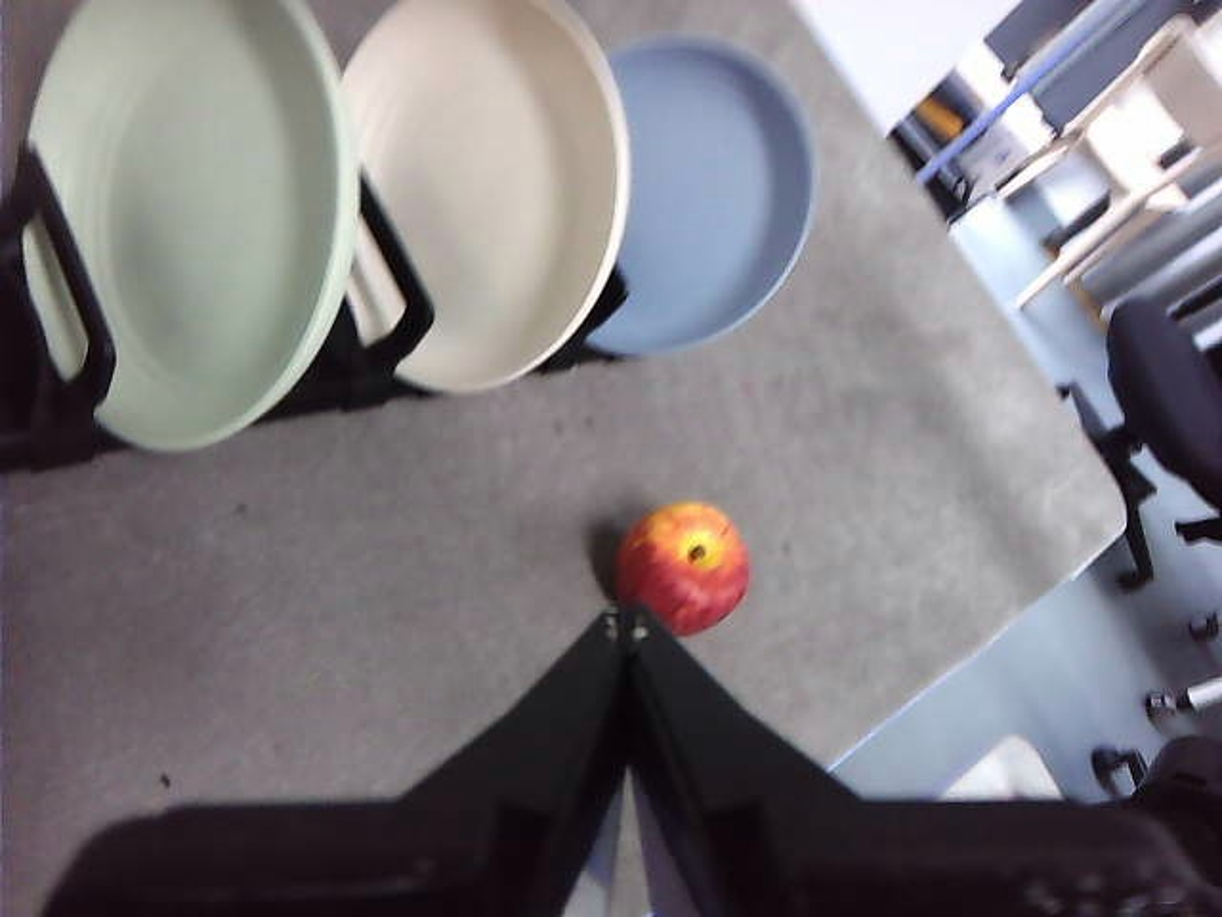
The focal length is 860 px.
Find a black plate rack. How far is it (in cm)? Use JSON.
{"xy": [48, 428], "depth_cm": 36.5}
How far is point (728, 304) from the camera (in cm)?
51.1
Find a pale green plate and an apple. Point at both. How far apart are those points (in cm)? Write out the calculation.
Pale green plate: at (193, 138), depth ≈ 36.3 cm
Apple: at (680, 564), depth ≈ 45.5 cm
Gap across the image ≈ 28.2 cm
Depth gap = 45.5 - 36.3 = 9.2 cm
Distance = √(gap across the image² + depth gap²) = √(28.2² + 9.2²) = 29.7 cm
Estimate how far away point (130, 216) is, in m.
0.386
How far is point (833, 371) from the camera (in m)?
0.726
